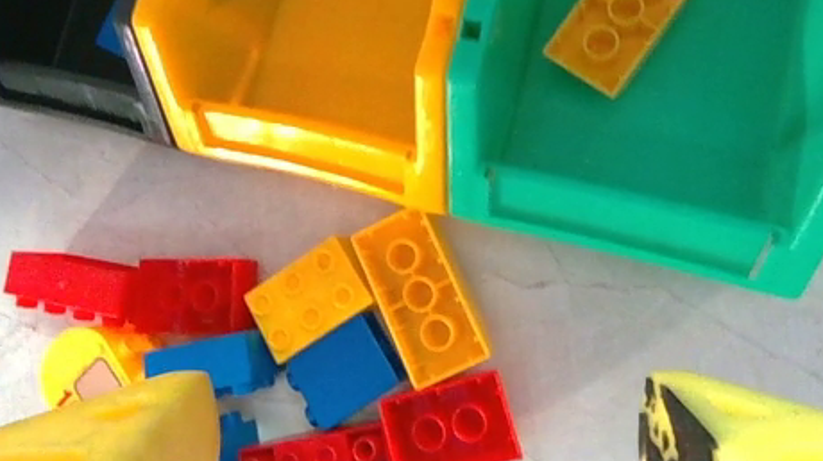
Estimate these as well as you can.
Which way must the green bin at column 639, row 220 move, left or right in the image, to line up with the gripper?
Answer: Left.
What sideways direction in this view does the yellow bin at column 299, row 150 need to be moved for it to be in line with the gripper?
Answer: Right.
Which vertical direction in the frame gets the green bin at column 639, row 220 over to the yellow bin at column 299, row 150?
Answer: Up.
